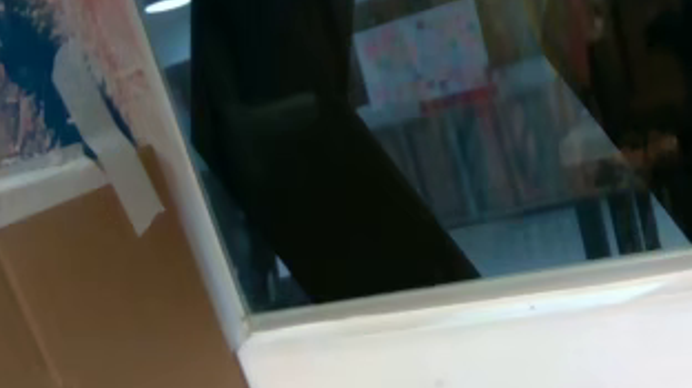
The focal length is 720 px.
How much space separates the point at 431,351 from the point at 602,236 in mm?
210

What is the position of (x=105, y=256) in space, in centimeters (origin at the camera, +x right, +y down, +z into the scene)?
(-22.6, 6.0, 71.0)

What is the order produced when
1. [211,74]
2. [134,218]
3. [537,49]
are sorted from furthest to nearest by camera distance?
[211,74] > [134,218] > [537,49]

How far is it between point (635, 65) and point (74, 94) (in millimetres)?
524

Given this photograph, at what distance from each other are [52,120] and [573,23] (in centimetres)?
48.3

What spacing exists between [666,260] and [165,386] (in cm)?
50.3

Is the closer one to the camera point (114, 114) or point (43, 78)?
point (43, 78)

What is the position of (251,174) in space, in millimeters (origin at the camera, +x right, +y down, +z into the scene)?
(-103, -21, 829)

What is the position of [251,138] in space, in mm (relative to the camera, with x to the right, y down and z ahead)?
(-101, -60, 818)

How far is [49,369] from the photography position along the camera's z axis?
0.63m

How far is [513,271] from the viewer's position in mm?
719

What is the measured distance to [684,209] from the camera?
634 mm

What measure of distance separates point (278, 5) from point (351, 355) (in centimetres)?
37.7

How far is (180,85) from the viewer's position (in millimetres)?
840

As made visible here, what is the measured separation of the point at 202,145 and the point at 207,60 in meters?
0.10

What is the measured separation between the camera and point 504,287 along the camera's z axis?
0.71 metres

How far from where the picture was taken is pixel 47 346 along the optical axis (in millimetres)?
634

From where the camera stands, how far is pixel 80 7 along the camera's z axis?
75.6cm

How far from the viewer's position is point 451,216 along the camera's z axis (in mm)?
733

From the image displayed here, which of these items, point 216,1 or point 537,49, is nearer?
point 537,49

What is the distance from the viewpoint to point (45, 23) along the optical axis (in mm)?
713

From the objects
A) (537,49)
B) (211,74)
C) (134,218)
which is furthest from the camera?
(211,74)

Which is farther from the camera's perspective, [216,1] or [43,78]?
[216,1]
